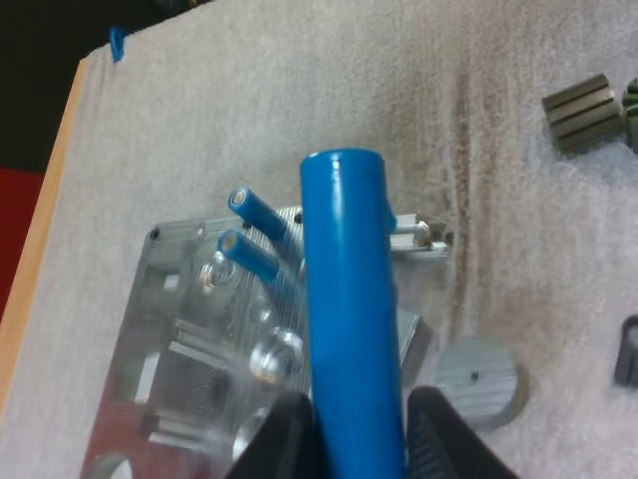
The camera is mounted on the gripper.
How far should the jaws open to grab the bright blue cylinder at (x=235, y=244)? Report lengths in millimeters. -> 17
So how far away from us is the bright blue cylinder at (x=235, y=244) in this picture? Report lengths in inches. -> 15.3
